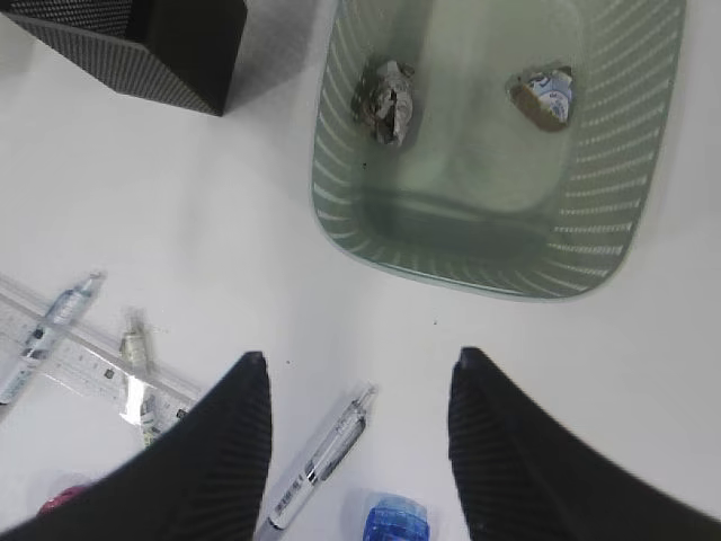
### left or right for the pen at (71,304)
Pretty sure it's left.

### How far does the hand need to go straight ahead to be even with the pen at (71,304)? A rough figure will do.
Close to 20cm.

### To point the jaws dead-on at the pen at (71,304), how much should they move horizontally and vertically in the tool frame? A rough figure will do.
It's 17cm to the left and 10cm down.

